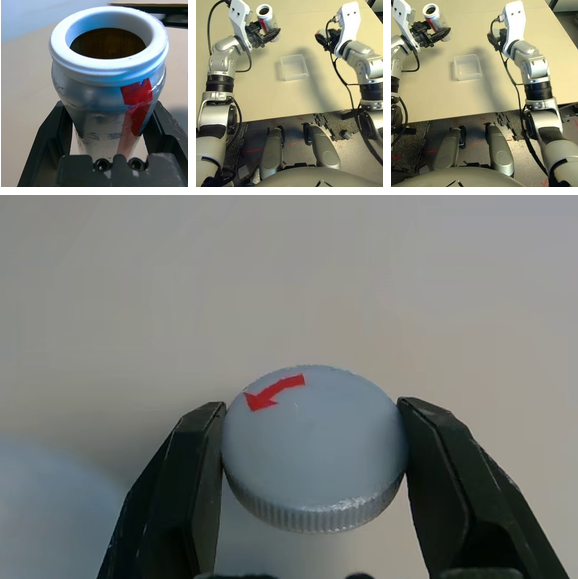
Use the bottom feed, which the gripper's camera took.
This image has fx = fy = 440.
1. I'm wondering whether the cap at x=314, y=445 is less wide than 2 cm.
no
